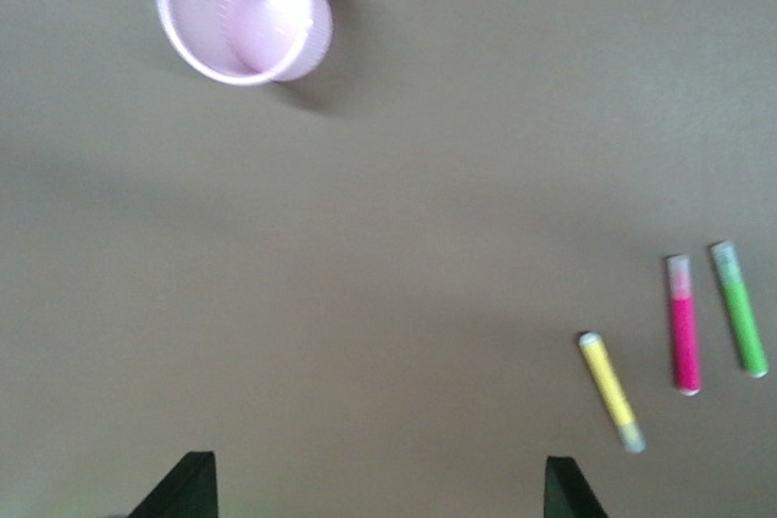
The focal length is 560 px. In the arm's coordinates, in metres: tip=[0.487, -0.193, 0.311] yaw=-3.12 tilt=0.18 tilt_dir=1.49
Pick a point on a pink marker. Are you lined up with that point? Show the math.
Pink marker: at (684, 323)
Spot straight below the gripper: (410, 252)
Offset right in the picture ~ 0.236 m
Offset up in the picture ~ -0.066 m
Picture right, in the arm's axes = (cos(yaw), sin(yaw)) = (cos(-3.12), sin(-3.12)) = (-1.000, -0.022)
Picture up, in the arm's axes = (-sin(yaw), cos(yaw)) = (0.022, -1.000)
Move = offset right * picture right + offset up * picture up = 0.236 * (-1.000, -0.022) + (-0.066) * (0.022, -1.000) = (-0.237, 0.061) m
Target = tip + move = (0.487, -0.193) + (-0.237, 0.061) = (0.250, -0.132) m
Distance to move = sqrt((-0.237)**2 + 0.061**2) = 0.245 m
Lined up (within 0.02 m)? 0.245 >= 0.02, so no
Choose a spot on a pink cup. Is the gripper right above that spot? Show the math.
Pink cup: at (242, 23)
Spot straight below the gripper: (410, 252)
Offset right in the picture ~ -0.118 m
Offset up in the picture ~ 0.177 m
Picture right, in the arm's axes = (cos(yaw), sin(yaw)) = (cos(-3.12), sin(-3.12)) = (-1.000, -0.022)
Picture up, in the arm's axes = (-sin(yaw), cos(yaw)) = (0.022, -1.000)
Move = offset right * picture right + offset up * picture up = -0.118 * (-1.000, -0.022) + 0.177 * (0.022, -1.000) = (0.122, -0.174) m
Target = tip + move = (0.487, -0.193) + (0.122, -0.174) = (0.609, -0.367) m
Distance to move = sqrt(0.122**2 + (-0.174)**2) = 0.213 m
Lined up (within 0.02 m)? 0.213 >= 0.02, so no
